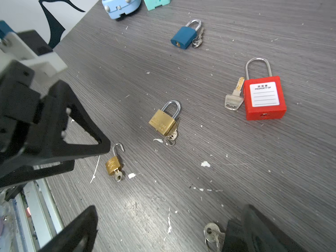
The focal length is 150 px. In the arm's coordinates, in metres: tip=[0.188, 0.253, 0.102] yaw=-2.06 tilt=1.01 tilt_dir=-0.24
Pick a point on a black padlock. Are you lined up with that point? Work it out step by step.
Black padlock: pixel (233, 240)
Spot straight below the gripper: (198, 213)
Error right in the image ≈ 0.033 m
Error up in the image ≈ -0.021 m
Image right, in the arm's axes = (cos(yaw), sin(yaw)) = (cos(-2.06), sin(-2.06)) = (-0.470, -0.883)
Image up, in the arm's axes = (-sin(yaw), cos(yaw)) = (0.883, -0.470)
Move = error right × image right + error up × image up = 0.033 × (-0.470, -0.883) + (-0.021) × (0.883, -0.470) = (-0.034, -0.019) m
New position = tip + move = (0.188, 0.253) + (-0.034, -0.019) = (0.154, 0.234) m
Distance to move = √((-0.034)² + (-0.019)²) = 0.039 m
Lined up (within 0.02 m)? 0.039 ≥ 0.02, so no
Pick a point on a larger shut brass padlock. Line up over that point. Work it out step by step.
Larger shut brass padlock: pixel (163, 121)
Spot straight below the gripper: (198, 213)
Error right in the image ≈ -0.040 m
Error up in the image ≈ 0.110 m
Image right, in the arm's axes = (cos(yaw), sin(yaw)) = (cos(-2.06), sin(-2.06)) = (-0.470, -0.883)
Image up, in the arm's axes = (-sin(yaw), cos(yaw)) = (0.883, -0.470)
Move = error right × image right + error up × image up = -0.040 × (-0.470, -0.883) + 0.110 × (0.883, -0.470) = (0.116, -0.016) m
New position = tip + move = (0.188, 0.253) + (0.116, -0.016) = (0.304, 0.237) m
Distance to move = √(0.116² + (-0.016)²) = 0.117 m
Lined up already (within 0.02 m)? 0.117 ≥ 0.02, so no
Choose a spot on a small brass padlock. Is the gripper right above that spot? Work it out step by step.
Small brass padlock: pixel (113, 164)
Spot straight below the gripper: (198, 213)
Error right in the image ≈ -0.118 m
Error up in the image ≈ 0.060 m
Image right, in the arm's axes = (cos(yaw), sin(yaw)) = (cos(-2.06), sin(-2.06)) = (-0.470, -0.883)
Image up, in the arm's axes = (-sin(yaw), cos(yaw)) = (0.883, -0.470)
Move = error right × image right + error up × image up = -0.118 × (-0.470, -0.883) + 0.060 × (0.883, -0.470) = (0.108, 0.076) m
New position = tip + move = (0.188, 0.253) + (0.108, 0.076) = (0.296, 0.329) m
Distance to move = √(0.108² + 0.076²) = 0.132 m
Lined up (within 0.02 m)? 0.132 ≥ 0.02, so no
